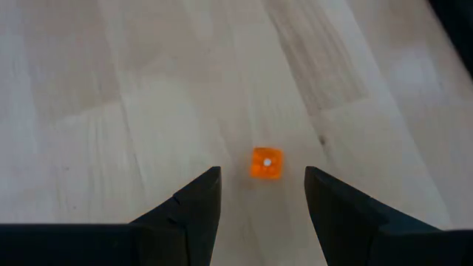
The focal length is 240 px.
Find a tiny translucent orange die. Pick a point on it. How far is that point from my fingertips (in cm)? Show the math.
Where the fingertips would meet: at (261, 177), depth ≈ 11.0 cm
Tiny translucent orange die: at (267, 162), depth ≈ 13.6 cm
Ahead = object depth - fingertip depth = 13.6 - 11.0 = 2.6 cm
Right of the fingertips ≈ 0.6 cm
Down from the fingertips ≈ -0.4 cm
Distance = √(ahead² + right² + down²) = √(2.6² + 0.6² + (-0.4)²) = 2.7 cm
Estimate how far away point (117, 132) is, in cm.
14.4
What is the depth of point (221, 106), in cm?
14.8
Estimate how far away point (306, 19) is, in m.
0.163
